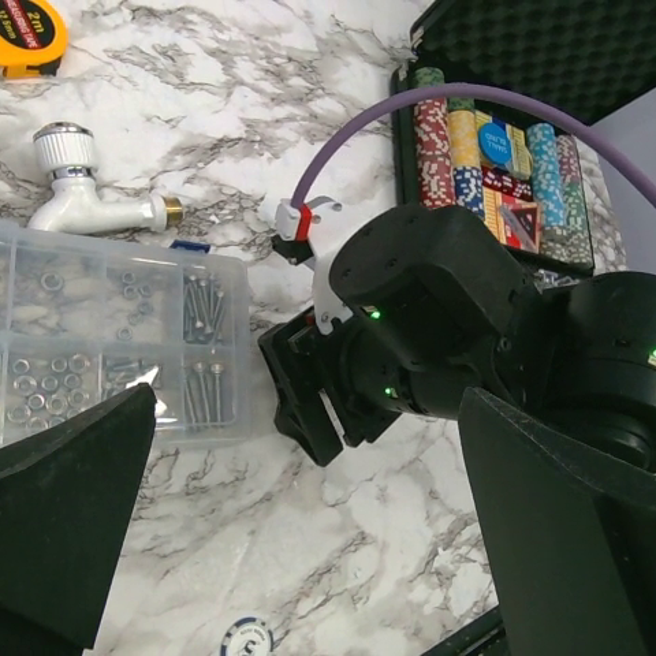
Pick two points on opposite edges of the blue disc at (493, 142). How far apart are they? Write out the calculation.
True size ≈ 5.2 cm
Endpoints: (487, 123), (502, 166)
Size in pixels = sqrt((502 - 487)^2 + (166 - 123)^2) = 46 px
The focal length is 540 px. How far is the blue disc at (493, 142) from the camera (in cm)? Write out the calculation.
Distance from the camera = focal length * true size / size in pixels = 540 * 5.2 / 46 = 61.0 cm
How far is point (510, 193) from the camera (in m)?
0.620
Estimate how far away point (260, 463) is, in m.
0.416
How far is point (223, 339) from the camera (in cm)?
40.5
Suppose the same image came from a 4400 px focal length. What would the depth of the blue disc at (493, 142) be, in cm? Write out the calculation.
Distance from the camera = focal length * true size / size in pixels = 4400 * 5.2 / 46 = 497.4 cm
